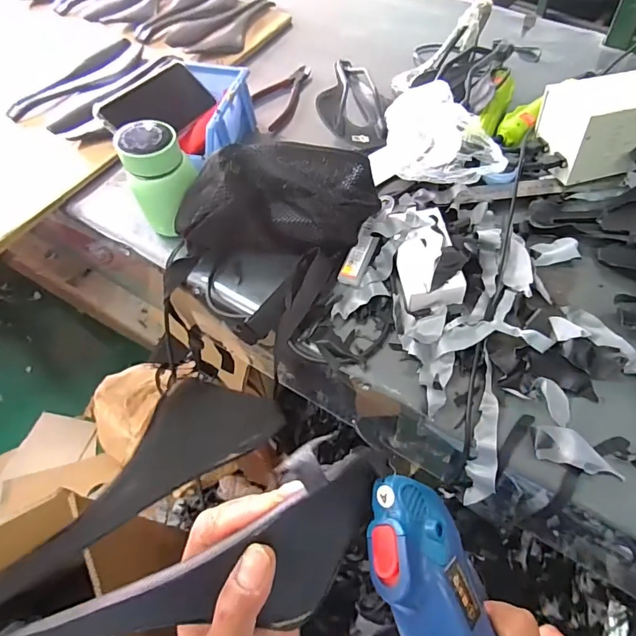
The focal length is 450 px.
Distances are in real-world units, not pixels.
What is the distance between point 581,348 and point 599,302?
74 mm

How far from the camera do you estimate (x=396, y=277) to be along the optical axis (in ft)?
1.69

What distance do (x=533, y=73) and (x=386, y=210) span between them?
1.483 feet

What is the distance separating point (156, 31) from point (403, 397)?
32.49 inches

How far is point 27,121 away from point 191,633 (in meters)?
0.80

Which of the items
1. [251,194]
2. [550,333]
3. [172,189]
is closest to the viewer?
[550,333]

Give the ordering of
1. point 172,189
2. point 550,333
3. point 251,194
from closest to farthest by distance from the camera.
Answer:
point 550,333
point 251,194
point 172,189

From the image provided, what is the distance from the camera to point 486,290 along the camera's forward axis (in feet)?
1.59

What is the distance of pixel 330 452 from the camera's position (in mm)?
1058

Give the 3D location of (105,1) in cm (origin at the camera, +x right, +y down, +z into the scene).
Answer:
(-41.8, -64.2, 96.2)

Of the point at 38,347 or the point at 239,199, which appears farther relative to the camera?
the point at 38,347

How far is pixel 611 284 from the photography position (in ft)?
1.58

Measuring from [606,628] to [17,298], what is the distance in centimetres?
201.9

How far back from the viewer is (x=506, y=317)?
47.4 cm

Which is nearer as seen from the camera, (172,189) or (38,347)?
(172,189)

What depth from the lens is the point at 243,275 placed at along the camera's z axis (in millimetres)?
546

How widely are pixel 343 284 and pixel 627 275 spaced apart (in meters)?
0.33

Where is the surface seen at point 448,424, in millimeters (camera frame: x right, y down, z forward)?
(129, 102, 423)

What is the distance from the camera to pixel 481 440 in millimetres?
409

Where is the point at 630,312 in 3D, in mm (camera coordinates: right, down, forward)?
(344, -7, 452)

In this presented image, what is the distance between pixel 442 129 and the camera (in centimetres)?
53.7

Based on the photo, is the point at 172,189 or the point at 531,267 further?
the point at 172,189

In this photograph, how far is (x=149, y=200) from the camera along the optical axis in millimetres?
559
